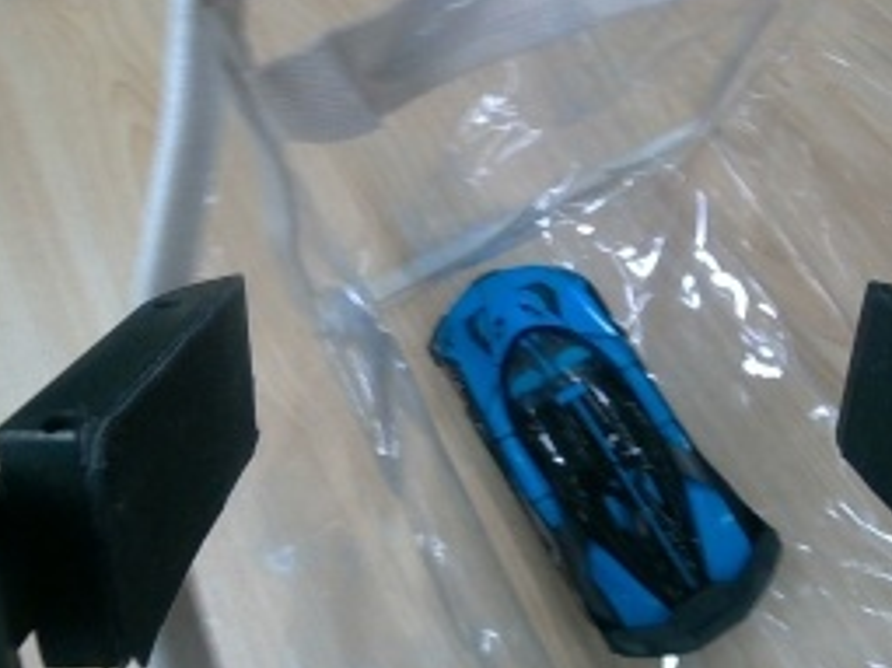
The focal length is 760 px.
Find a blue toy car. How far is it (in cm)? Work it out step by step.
Location: (596, 452)
Opposite edges: (471, 287), (723, 631)
Size in the image = sqrt((723 - 471)**2 + (631 - 287)**2) = 426 px
True size ~ 14.9 cm
Depth = focal length * true size / size in the image = 760 * 14.9 / 426 = 26.6 cm
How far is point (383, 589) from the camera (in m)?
0.278
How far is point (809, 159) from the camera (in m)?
0.349
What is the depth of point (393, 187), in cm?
34.4
